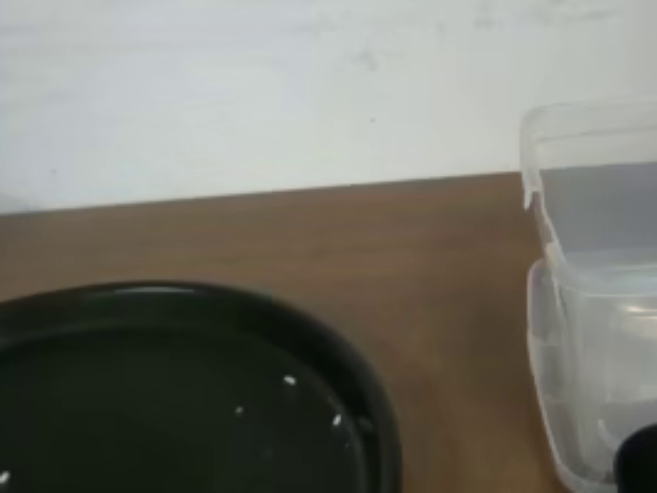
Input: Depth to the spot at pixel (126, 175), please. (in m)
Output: About 0.664 metres.
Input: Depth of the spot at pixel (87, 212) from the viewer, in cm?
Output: About 67.4 centimetres.
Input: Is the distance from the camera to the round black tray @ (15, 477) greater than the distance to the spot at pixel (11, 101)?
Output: Nope.
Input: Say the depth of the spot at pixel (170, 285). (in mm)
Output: About 481 millimetres.
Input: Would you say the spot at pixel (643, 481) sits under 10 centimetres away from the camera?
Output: Nope.
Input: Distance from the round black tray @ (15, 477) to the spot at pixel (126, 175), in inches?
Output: About 12.8 inches.
